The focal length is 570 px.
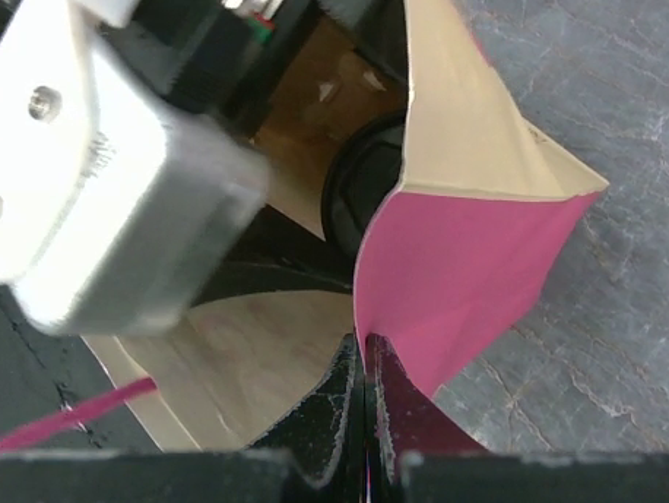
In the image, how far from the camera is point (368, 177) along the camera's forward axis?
24.9cm

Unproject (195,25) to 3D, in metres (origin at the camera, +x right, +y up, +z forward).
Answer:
(-0.020, 0.033, 0.086)

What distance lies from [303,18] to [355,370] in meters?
0.08

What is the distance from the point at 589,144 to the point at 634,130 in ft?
0.10

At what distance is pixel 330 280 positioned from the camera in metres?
0.23

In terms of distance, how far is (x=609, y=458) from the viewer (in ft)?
0.11

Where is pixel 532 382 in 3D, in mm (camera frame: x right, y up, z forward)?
(125, -82, 350)

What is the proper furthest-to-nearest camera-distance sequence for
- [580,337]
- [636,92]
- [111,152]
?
1. [636,92]
2. [580,337]
3. [111,152]

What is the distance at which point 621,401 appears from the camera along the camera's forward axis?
0.34m

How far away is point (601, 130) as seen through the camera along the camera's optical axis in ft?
1.23

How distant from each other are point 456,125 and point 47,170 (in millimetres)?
92

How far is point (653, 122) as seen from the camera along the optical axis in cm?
36.9

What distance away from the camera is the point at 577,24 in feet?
1.28

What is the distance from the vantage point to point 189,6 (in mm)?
86

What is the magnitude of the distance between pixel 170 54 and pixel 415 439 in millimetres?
66

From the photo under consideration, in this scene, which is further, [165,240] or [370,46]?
[370,46]

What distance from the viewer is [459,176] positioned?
13.9cm

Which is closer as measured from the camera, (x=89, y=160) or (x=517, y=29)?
(x=89, y=160)

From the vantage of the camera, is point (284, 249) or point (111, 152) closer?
point (111, 152)

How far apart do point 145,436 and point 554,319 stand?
0.28 m

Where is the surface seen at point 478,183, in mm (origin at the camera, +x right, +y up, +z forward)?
(37, 17, 146)

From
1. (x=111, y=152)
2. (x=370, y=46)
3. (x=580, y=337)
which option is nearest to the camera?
(x=111, y=152)

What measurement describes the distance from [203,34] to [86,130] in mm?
22
